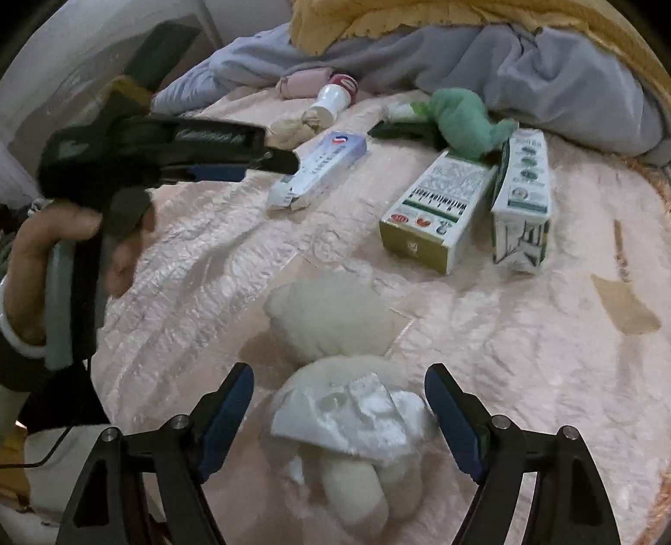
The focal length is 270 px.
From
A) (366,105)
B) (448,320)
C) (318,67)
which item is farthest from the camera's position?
(318,67)

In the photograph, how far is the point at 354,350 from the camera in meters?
0.12

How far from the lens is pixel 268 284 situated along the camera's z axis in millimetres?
188

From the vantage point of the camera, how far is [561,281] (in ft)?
0.41

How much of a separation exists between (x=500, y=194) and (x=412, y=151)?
5.89 inches

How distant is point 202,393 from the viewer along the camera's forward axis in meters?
0.14

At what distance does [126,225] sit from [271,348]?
0.378ft

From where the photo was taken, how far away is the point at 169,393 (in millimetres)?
147

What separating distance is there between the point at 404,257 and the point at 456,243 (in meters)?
0.04

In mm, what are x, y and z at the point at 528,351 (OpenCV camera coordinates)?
(102, 39, 109)

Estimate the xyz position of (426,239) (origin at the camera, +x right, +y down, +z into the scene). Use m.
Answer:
(0.052, -0.019, 0.147)

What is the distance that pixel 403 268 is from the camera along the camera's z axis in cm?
17.0

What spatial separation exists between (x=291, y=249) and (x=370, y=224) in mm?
63

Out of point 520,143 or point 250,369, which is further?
point 520,143

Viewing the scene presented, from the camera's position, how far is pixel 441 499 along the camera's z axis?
77 millimetres

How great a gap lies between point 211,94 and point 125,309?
0.79 metres

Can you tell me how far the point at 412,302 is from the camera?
15.2 cm

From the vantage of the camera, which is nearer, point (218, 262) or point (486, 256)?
point (486, 256)

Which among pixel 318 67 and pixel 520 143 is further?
pixel 318 67

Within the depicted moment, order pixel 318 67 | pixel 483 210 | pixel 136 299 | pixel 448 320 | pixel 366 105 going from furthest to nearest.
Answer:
1. pixel 318 67
2. pixel 366 105
3. pixel 136 299
4. pixel 483 210
5. pixel 448 320

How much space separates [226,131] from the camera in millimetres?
113

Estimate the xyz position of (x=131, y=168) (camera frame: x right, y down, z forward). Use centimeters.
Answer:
(-9.4, -5.1, 9.2)

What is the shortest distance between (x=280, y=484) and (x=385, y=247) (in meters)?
0.16
